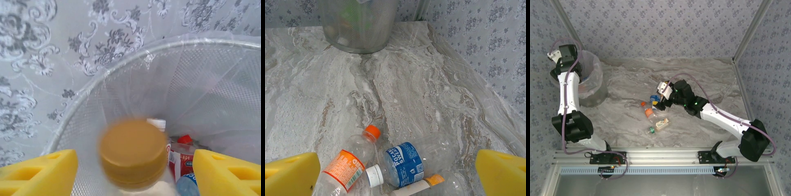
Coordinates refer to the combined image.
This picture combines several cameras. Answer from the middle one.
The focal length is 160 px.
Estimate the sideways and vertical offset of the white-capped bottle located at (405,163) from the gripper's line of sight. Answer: right 1.5 cm, then down 13.1 cm
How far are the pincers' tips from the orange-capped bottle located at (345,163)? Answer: approx. 17.3 cm
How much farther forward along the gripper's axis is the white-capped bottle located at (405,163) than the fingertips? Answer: approx. 11.6 cm
